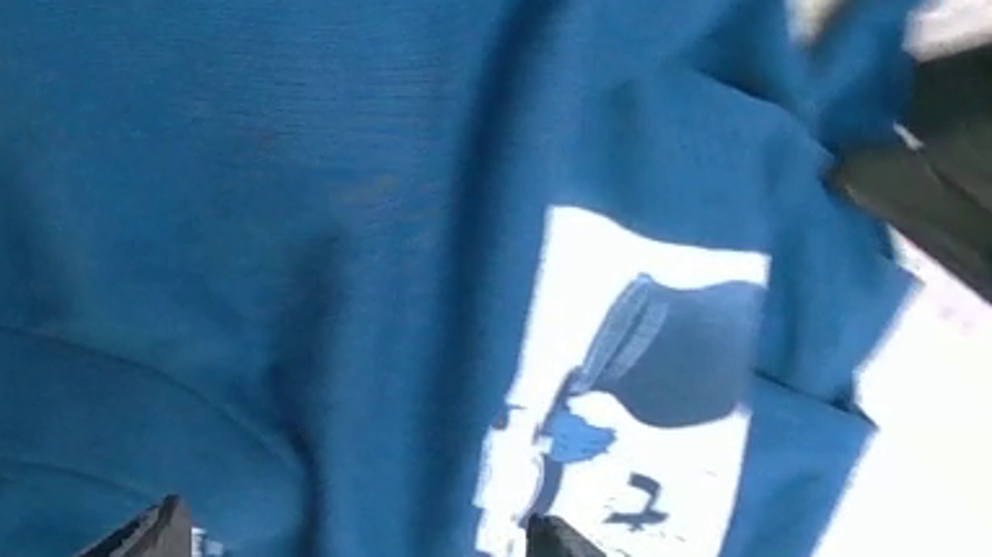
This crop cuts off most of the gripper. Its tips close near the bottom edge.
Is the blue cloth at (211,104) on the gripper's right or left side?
left
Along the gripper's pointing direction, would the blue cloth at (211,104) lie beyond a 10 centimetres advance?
nope
